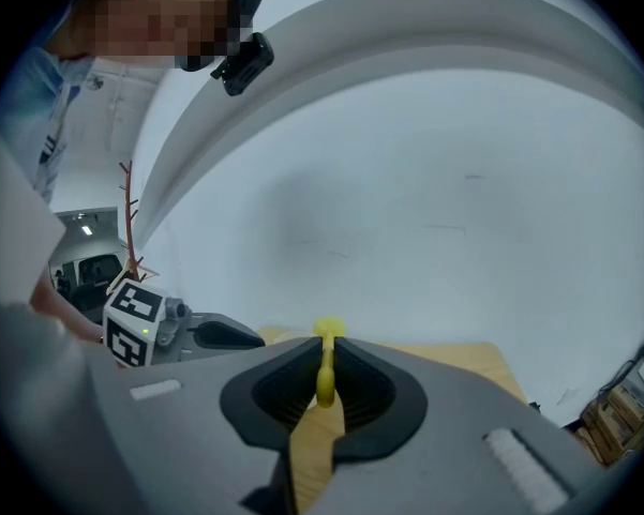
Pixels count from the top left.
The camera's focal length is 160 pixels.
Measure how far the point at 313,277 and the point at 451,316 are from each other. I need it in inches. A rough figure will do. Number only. 12
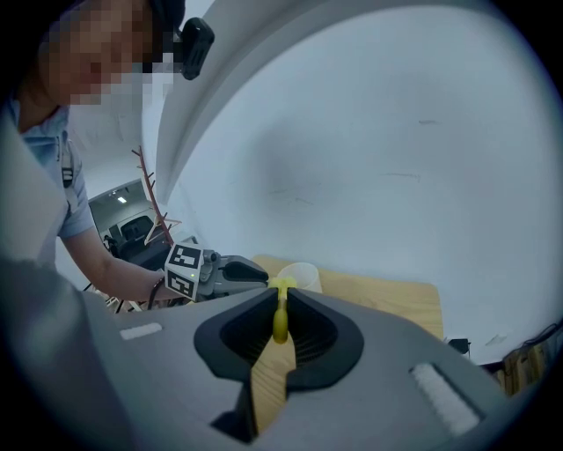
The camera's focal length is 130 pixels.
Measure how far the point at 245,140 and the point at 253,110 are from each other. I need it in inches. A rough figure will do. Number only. 4
